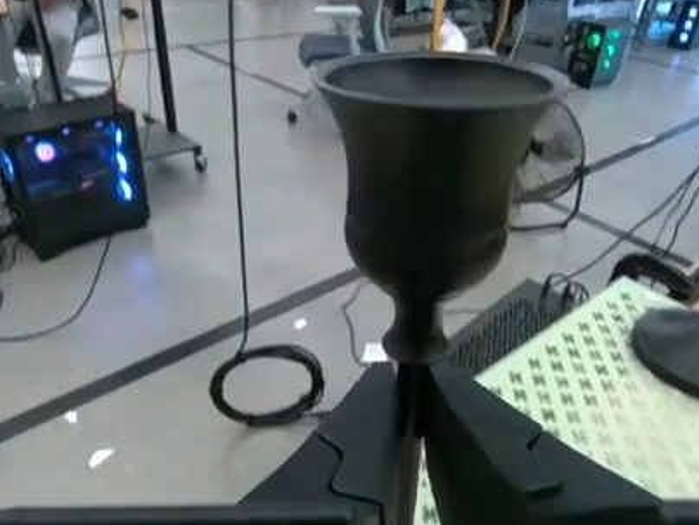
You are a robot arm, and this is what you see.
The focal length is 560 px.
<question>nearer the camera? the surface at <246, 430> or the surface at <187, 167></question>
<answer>The surface at <246, 430>.</answer>
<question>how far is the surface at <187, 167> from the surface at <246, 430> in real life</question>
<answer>1.73 metres.</answer>
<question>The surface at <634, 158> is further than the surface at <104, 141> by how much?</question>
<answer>1.17 metres.</answer>
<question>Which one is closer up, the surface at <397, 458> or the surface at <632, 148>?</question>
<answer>The surface at <397, 458>.</answer>
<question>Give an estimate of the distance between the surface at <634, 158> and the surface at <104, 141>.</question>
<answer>2.82 metres.</answer>
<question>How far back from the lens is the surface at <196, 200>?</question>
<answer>2.54 metres.</answer>
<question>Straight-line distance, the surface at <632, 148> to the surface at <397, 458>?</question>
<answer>3.78 metres.</answer>
